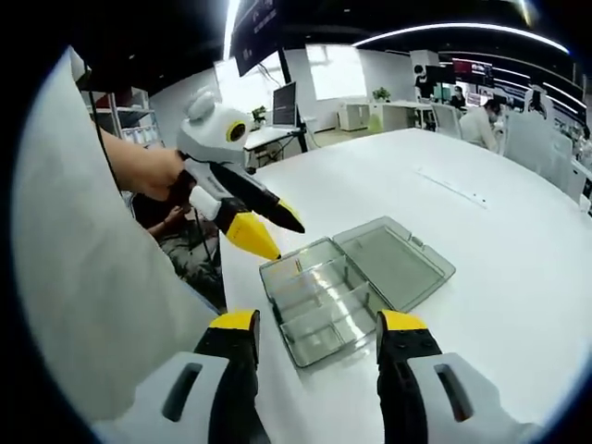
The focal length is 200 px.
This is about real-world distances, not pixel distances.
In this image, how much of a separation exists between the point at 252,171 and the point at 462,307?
0.80 metres

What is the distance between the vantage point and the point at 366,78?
12.492ft

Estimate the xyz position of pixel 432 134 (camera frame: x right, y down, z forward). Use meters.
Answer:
(0.695, -0.524, 0.881)

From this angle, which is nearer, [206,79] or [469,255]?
[469,255]

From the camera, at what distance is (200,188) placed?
0.453 feet

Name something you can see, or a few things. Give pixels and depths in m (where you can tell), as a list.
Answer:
- lid (396, 261): 0.272 m
- pale sleeve (83, 277)

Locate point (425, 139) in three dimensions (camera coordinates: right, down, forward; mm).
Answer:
(586, -442, 808)

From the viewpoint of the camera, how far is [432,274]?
0.748 ft

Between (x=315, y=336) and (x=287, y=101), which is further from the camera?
(x=287, y=101)

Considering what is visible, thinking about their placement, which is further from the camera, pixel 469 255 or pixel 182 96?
pixel 182 96

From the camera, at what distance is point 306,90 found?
372.8 cm

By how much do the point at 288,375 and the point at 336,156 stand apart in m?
0.73

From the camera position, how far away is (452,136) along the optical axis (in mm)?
1459

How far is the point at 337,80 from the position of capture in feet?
12.31

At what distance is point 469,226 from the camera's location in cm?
30.3

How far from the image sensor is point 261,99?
343.4cm

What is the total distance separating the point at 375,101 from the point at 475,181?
4142mm

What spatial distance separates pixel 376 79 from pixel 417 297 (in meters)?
5.59
